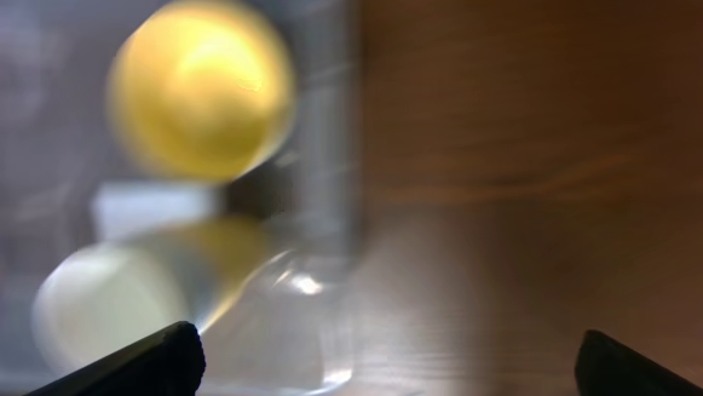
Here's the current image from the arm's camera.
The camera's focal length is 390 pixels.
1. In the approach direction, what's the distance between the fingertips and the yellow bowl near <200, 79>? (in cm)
About 22.4 cm
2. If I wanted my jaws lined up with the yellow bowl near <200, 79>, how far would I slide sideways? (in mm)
Left by 134 mm
